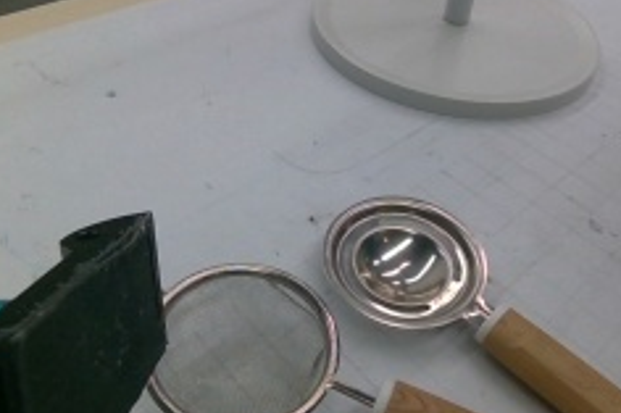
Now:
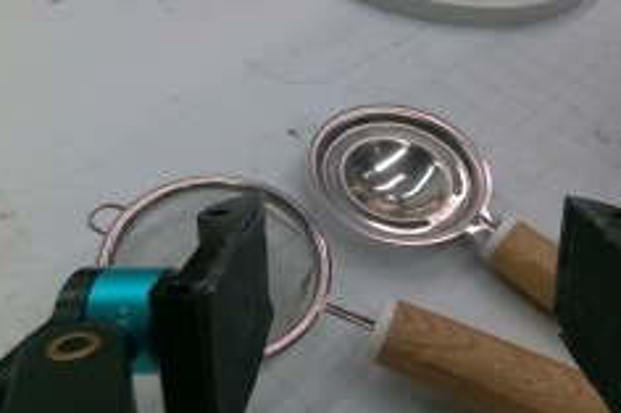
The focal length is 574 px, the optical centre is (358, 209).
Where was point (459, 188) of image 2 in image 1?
[458, 275]
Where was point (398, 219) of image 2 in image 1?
[402, 303]
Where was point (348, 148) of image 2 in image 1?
[360, 237]
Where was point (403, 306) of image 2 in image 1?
[400, 386]
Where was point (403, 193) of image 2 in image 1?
[407, 279]
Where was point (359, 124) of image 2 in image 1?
[371, 214]
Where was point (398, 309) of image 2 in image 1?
[396, 388]
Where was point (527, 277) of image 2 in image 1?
[516, 361]
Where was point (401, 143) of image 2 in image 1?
[408, 232]
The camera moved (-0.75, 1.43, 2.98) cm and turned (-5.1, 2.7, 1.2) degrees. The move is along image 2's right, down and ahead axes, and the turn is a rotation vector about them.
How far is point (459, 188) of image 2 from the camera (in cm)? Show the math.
In image 1: (458, 275)
Lens distortion: small
With the camera's turn undone = (458, 275) rotated by (5.1, -2.7, -1.2) degrees = (431, 222)
Shift in y = 222 - 188 = 34 px
Pixels from centre = 222 - 209 = 13 px
Depth = (focal length * move down - pixels from centre * move ahead) / shift = (574 * 1.43 - 13 * 2.98) / 34 = (820.82 - 38.74) / 34 = 782.08 / 34 = 23.0 cm
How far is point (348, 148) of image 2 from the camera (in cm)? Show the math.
In image 1: (360, 237)
Lens distortion: small
With the camera's turn undone = (360, 237) rotated by (5.1, -2.7, -1.2) degrees = (333, 186)
Shift in y = 186 - 148 = 38 px
Pixels from centre = 186 - 209 = -23 px
Depth = (focal length * move down - pixels from centre * move ahead) / shift = (574 * 1.43 - (-23) * 2.98) / 38 = (820.82 - (-68.54)) / 38 = 889.36 / 38 = 23.4 cm
